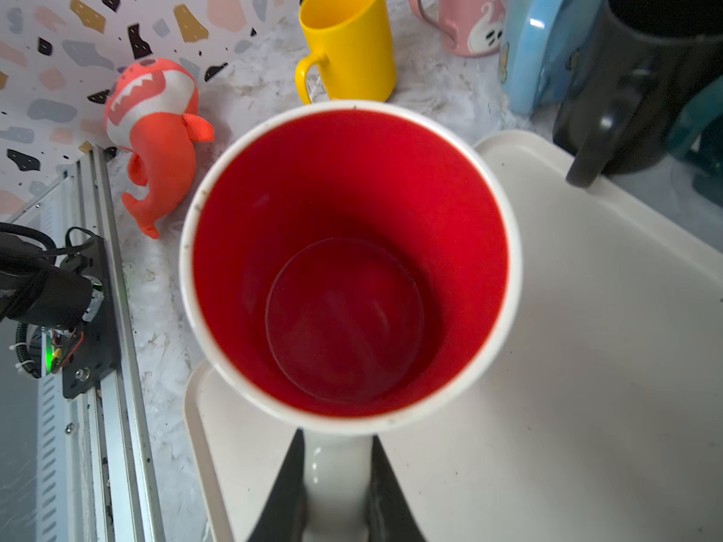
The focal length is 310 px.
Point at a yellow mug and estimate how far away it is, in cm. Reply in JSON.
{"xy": [346, 27], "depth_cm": 26.4}
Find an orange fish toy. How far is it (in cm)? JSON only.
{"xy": [153, 123], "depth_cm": 36.7}
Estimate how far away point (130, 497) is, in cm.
27.2
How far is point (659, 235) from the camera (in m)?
0.209
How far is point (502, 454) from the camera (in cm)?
19.5
